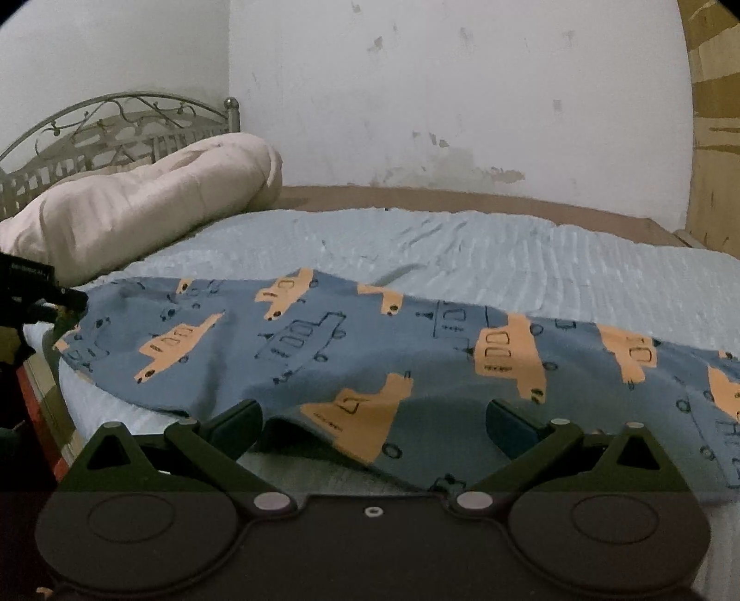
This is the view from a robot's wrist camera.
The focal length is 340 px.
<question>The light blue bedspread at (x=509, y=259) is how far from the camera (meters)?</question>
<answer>0.380 meters.</answer>
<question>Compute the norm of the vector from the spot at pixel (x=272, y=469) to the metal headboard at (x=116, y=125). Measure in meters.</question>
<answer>1.718 meters.</answer>
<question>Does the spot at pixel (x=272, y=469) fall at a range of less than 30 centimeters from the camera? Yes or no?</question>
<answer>Yes.</answer>
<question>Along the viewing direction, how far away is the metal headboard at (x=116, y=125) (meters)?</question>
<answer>1.045 meters.</answer>
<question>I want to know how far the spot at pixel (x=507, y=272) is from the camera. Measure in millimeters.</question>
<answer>349 millimeters.</answer>
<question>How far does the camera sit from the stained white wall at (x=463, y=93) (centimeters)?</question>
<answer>114.0 centimeters.</answer>
